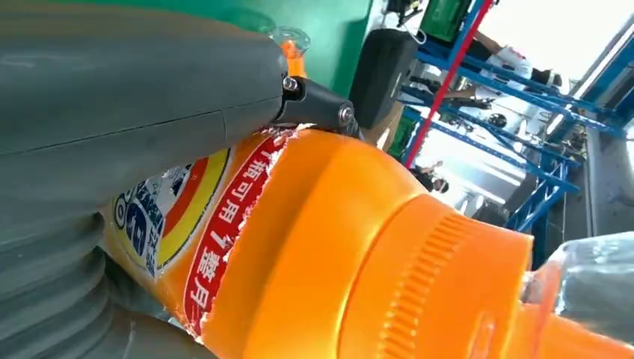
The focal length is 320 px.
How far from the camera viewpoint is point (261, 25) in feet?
1.440

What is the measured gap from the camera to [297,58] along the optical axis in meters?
0.465

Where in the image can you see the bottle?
(336,247)
